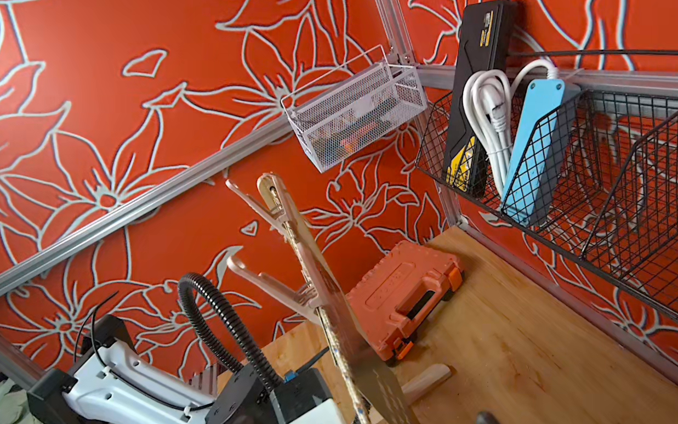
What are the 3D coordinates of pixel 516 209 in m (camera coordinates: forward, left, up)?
(0.428, -0.215, 0.003)

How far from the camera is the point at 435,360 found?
676 mm

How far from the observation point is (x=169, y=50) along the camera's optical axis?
28.74 inches

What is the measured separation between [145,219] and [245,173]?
224 mm

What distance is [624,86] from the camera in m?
0.361

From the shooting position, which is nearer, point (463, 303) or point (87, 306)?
point (463, 303)

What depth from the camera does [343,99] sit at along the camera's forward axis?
2.711 feet

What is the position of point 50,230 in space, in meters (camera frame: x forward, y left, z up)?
(0.775, 0.568, -0.036)

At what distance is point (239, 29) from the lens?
75.0 cm

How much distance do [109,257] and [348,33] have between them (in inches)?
26.73

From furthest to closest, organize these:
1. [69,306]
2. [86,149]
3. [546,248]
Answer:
[69,306]
[86,149]
[546,248]

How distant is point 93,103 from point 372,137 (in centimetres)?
52.2

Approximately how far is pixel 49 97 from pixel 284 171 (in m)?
0.436

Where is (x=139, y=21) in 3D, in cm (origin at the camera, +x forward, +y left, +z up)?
(70.4, 35.7, 32.0)

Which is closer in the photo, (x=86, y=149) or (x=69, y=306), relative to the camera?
(x=86, y=149)

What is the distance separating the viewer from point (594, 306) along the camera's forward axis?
622 mm

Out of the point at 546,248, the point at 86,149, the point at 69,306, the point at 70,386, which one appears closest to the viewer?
the point at 70,386

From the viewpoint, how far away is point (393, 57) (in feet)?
2.732

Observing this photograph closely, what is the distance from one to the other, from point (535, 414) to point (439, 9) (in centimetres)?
64.2

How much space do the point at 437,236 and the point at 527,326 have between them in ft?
1.387

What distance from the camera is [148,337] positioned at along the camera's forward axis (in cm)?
90.1

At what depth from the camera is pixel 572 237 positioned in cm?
59.4

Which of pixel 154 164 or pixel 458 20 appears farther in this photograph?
pixel 154 164
